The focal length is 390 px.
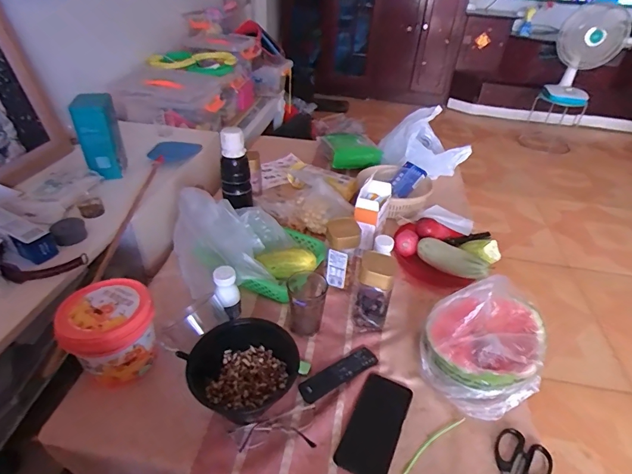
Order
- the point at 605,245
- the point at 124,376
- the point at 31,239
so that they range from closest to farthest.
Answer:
1. the point at 124,376
2. the point at 31,239
3. the point at 605,245

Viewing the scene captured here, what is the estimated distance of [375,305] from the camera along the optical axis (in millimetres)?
741

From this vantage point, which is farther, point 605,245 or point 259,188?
point 605,245

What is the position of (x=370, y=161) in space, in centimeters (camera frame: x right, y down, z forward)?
(17.3, -24.2, 124.0)

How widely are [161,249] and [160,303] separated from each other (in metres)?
0.185

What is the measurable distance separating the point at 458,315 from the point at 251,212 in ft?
1.527

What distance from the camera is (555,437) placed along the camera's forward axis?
102.0cm

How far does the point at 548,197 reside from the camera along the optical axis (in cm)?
205.4

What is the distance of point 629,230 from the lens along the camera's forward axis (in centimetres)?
187.0

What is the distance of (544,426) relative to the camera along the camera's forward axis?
1.045 metres

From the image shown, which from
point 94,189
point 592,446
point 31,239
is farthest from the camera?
point 592,446

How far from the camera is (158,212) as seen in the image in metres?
0.915

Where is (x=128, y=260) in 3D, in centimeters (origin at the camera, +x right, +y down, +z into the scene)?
(-40.9, 5.1, 85.0)

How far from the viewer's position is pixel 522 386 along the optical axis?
57.2 cm

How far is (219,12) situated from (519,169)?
1.804m

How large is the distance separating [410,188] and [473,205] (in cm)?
81.6

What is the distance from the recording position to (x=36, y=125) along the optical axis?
0.949 metres

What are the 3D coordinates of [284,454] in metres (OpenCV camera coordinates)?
(-0.045, 0.308, 0.552)

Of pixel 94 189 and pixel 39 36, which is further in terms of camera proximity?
pixel 39 36

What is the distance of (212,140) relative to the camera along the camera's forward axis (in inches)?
45.45

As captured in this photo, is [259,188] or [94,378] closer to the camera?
[94,378]

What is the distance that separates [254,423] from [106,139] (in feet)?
2.285

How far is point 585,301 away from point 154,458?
4.966 feet
